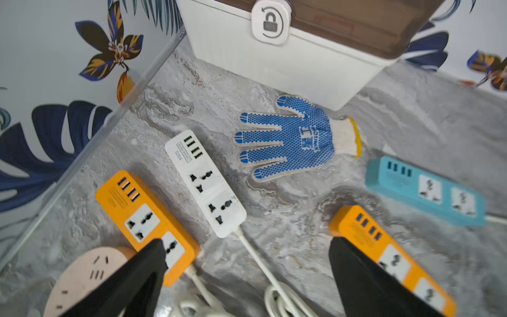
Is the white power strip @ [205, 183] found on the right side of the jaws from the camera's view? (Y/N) N
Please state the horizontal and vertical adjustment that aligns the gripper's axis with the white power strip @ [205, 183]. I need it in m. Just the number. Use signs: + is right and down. -0.065, 0.068
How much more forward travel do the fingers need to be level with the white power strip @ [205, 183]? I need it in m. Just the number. 0.147
